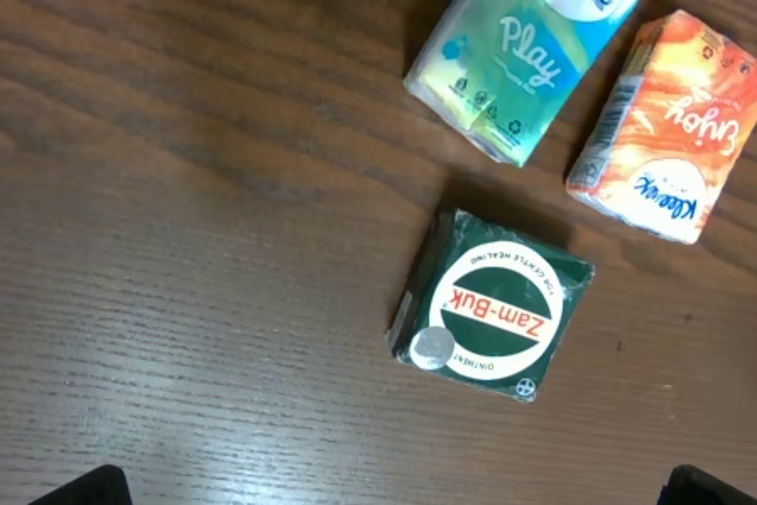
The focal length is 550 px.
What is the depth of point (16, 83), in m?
0.18
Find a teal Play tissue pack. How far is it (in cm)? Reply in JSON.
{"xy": [512, 49], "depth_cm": 18.1}
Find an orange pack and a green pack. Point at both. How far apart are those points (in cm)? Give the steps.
Orange pack: at (693, 92), depth ≈ 20.2 cm
Green pack: at (497, 286), depth ≈ 20.6 cm
Gap across the image ≈ 10.2 cm
Depth gap = 20.6 - 20.2 = 0.4 cm
Straight-line distance = sqrt(gap across the image^2 + depth gap^2) = sqrt(10.2^2 + 0.4^2) = 10.2 cm
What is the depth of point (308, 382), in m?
0.23
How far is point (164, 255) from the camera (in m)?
0.20
